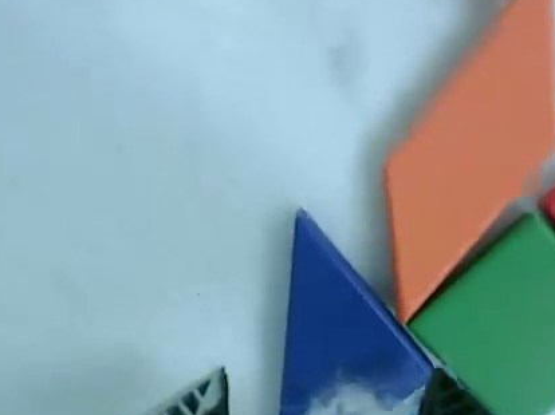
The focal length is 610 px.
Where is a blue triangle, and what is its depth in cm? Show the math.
Position in the image: (342, 335)
Opposite edges: (284, 347), (426, 358)
Size in the image = sqrt((426 - 284)**2 + (358 - 347)**2) = 142 px
Real size ~ 3.2 cm
Distance from the camera = focal length * real size / size in the image = 610 * 3.2 / 142 = 13.7 cm
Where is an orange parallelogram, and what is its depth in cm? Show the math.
Position in the image: (468, 158)
Opposite edges: (430, 105), (527, 180)
Size in the image = sqrt((527 - 430)**2 + (180 - 105)**2) = 123 px
Real size ~ 2.5 cm
Distance from the camera = focal length * real size / size in the image = 610 * 2.5 / 123 = 12.4 cm
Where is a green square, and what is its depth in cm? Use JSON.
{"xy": [527, 325], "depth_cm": 13.0}
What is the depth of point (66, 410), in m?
0.151
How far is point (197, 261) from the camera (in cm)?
13.8
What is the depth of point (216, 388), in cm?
12.1
